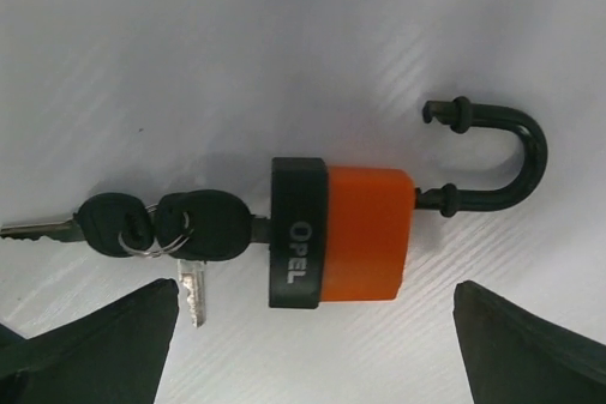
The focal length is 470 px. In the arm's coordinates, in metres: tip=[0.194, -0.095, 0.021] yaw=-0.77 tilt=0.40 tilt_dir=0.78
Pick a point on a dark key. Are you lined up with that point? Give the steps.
Dark key: pixel (214, 217)
Going straight down, the gripper lands at: (312, 291)
Offset right in the picture ≈ -0.029 m
Offset up in the picture ≈ 0.025 m
Picture right, in the arm's axes = (cos(yaw), sin(yaw)) = (cos(-0.77), sin(-0.77)) = (0.718, -0.696)
Picture up, in the arm's axes = (-sin(yaw), cos(yaw)) = (0.696, 0.718)
Move = offset right · picture right + offset up · picture up = -0.029 · (0.718, -0.696) + 0.025 · (0.696, 0.718) = (-0.003, 0.038) m
Goal = tip + move = (0.194, -0.095) + (-0.003, 0.038) = (0.191, -0.057) m
Distance to move = √((-0.003)² + 0.038²) = 0.038 m
Lined up (within 0.02 m)? 0.038 ≥ 0.02, so no
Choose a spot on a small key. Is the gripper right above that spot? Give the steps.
Small key: pixel (112, 219)
Going straight down, the gripper lands at: (312, 291)
Offset right in the picture ≈ -0.064 m
Offset up in the picture ≈ 0.020 m
Picture right, in the arm's axes = (cos(yaw), sin(yaw)) = (cos(-0.77), sin(-0.77)) = (0.718, -0.696)
Picture up, in the arm's axes = (-sin(yaw), cos(yaw)) = (0.696, 0.718)
Move = offset right · picture right + offset up · picture up = -0.064 · (0.718, -0.696) + 0.020 · (0.696, 0.718) = (-0.032, 0.059) m
Goal = tip + move = (0.194, -0.095) + (-0.032, 0.059) = (0.162, -0.036) m
Distance to move = √((-0.032)² + 0.059²) = 0.067 m
Lined up (within 0.02 m)? 0.067 ≥ 0.02, so no
